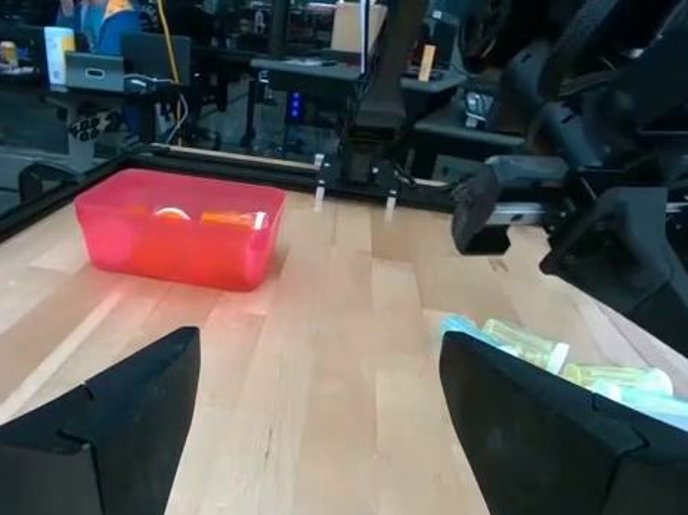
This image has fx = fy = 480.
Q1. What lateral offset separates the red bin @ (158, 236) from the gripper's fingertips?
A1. 11.8 centimeters left.

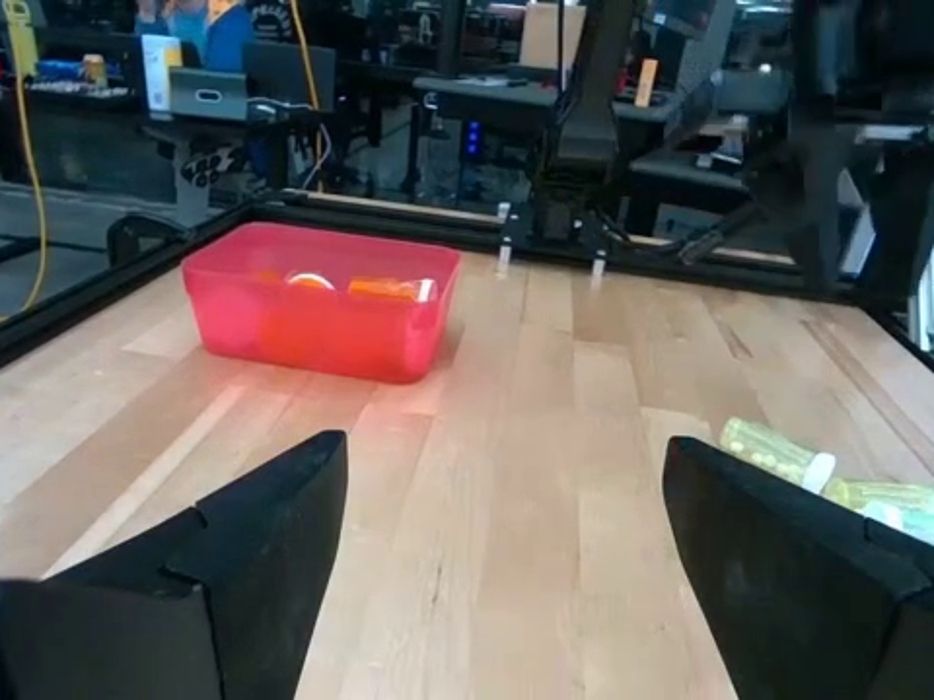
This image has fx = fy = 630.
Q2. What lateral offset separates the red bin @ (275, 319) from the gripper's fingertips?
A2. 13.1 centimeters left.

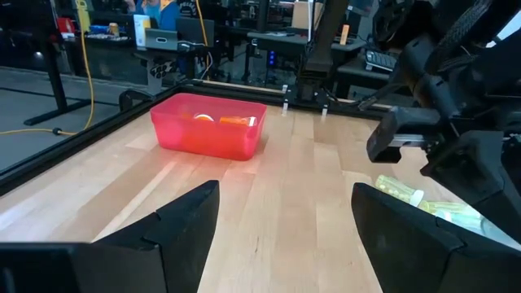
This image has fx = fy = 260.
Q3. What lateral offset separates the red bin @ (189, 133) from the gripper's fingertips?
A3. 13.1 centimeters left.

